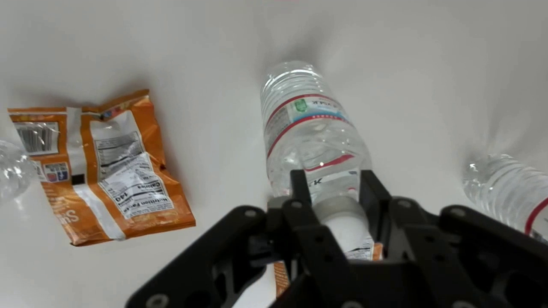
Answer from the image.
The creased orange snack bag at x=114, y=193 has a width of 12.1 cm.
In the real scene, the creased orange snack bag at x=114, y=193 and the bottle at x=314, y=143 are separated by 23.0 cm, point to point.
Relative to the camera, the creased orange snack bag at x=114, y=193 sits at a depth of 31.3 cm.
